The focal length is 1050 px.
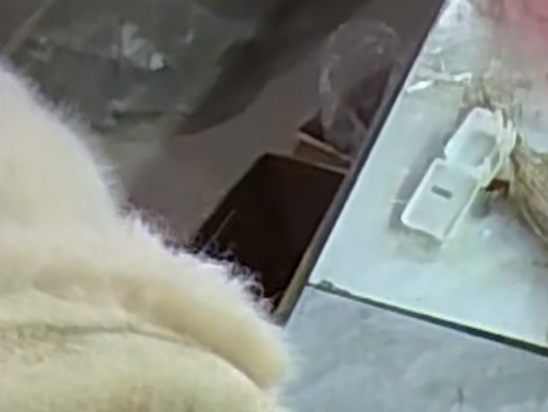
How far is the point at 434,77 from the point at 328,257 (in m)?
0.134

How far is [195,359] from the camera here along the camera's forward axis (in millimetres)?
182

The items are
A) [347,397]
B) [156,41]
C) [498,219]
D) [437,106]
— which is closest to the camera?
[347,397]

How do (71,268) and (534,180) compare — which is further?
(534,180)

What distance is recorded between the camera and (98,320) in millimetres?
173

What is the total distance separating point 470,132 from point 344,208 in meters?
0.057

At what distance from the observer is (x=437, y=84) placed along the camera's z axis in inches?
17.55

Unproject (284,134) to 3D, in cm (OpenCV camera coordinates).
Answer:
(1.7, -10.5, 155.6)

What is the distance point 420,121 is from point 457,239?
0.262 ft

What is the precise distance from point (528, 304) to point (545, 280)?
1.3cm

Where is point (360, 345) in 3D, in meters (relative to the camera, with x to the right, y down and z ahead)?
(0.026, 0.043, 0.320)

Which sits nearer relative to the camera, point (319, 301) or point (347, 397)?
point (347, 397)

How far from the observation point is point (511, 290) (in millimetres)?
342

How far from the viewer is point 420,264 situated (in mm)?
350

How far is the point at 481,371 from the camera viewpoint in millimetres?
312

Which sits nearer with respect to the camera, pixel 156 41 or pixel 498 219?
pixel 498 219

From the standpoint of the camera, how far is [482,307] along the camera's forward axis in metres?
0.334

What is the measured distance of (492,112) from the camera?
382 millimetres

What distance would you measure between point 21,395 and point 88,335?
16 mm

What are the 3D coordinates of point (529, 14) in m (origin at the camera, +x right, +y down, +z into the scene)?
(0.122, -0.091, 0.495)

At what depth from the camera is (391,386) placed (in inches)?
12.10

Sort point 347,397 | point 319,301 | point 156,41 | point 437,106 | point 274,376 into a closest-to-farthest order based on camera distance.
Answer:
point 274,376 < point 347,397 < point 319,301 < point 437,106 < point 156,41

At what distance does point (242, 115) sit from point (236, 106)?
1.7cm
